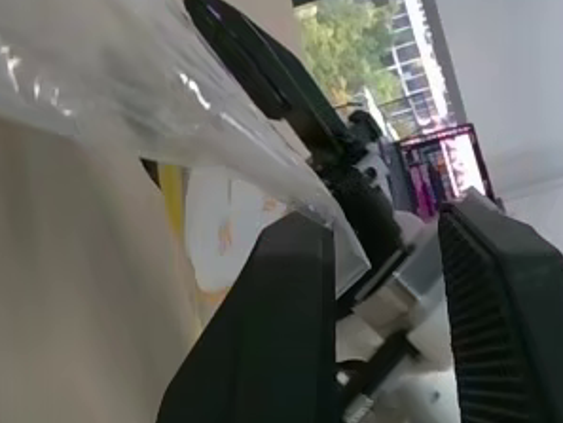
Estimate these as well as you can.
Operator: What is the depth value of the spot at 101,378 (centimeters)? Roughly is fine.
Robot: 24 centimeters.
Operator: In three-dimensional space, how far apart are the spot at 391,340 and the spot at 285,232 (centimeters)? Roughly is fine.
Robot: 14 centimeters.
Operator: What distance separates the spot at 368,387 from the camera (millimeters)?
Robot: 226 millimeters.
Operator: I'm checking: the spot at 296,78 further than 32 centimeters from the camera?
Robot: No.
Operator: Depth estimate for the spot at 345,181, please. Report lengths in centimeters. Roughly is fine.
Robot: 23 centimeters.
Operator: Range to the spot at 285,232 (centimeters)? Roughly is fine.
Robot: 9 centimeters.
